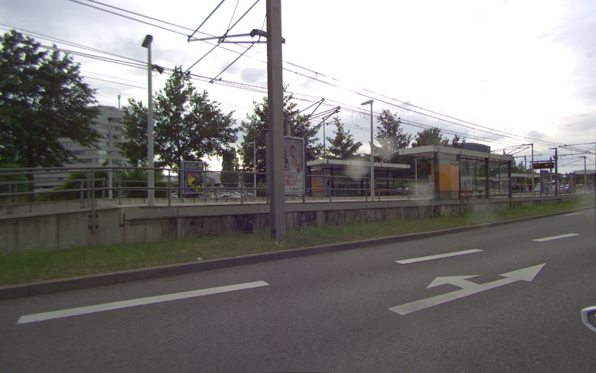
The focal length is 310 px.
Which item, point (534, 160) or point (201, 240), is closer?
point (201, 240)

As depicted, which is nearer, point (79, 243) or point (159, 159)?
point (79, 243)

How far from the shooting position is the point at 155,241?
6.70 meters

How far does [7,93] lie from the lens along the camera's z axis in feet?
79.6

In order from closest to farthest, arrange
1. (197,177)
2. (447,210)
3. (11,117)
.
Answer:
(447,210)
(197,177)
(11,117)

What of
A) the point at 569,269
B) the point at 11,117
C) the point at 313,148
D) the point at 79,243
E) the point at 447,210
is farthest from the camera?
the point at 313,148

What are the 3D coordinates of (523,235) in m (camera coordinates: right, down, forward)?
(7.06, 1.42, 9.66)

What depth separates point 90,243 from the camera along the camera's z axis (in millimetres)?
6372

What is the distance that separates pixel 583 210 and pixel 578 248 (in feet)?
51.3

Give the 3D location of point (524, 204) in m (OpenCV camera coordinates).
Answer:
(15.26, 1.05, 20.84)

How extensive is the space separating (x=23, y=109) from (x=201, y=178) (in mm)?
14245

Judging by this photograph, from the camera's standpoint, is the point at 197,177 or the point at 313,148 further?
the point at 313,148

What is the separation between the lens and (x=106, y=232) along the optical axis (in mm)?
6717

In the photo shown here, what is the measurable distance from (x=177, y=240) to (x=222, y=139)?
83.6 ft

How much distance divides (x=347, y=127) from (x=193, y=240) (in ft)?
134

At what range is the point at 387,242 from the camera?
8.36 m

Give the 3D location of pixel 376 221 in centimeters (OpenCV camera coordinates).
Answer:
(285, 117, 1140)

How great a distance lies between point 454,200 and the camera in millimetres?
16528

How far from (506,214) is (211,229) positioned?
14875 mm

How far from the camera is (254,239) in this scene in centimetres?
721

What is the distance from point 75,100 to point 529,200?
37.6m

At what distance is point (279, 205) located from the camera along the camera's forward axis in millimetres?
8008

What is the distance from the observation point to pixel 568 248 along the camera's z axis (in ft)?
25.6
